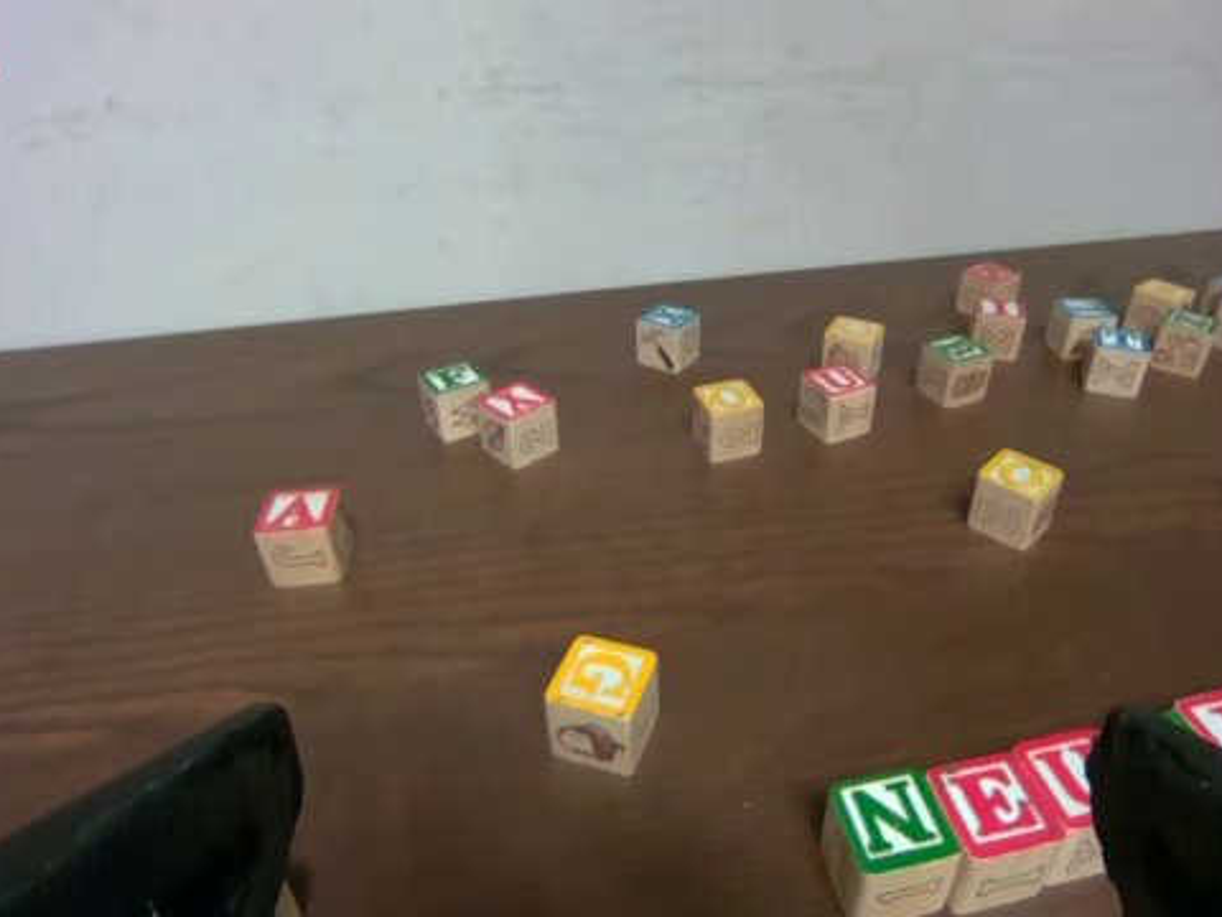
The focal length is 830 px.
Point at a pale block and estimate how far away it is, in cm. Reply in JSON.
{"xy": [301, 531], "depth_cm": 34.0}
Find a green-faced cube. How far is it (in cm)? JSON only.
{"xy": [454, 385], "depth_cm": 44.1}
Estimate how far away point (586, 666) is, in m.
0.281
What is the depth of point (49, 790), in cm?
27.4
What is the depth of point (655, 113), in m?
0.571
